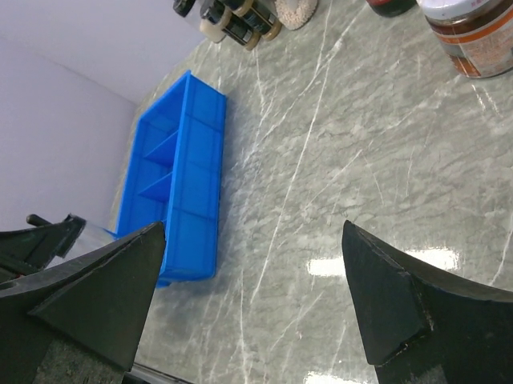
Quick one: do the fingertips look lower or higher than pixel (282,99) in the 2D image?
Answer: lower
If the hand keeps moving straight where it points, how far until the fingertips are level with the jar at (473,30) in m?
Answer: around 0.152 metres
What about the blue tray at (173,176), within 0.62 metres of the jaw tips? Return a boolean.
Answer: true
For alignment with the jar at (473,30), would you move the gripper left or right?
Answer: right
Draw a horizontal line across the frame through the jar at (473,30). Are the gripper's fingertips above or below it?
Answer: below
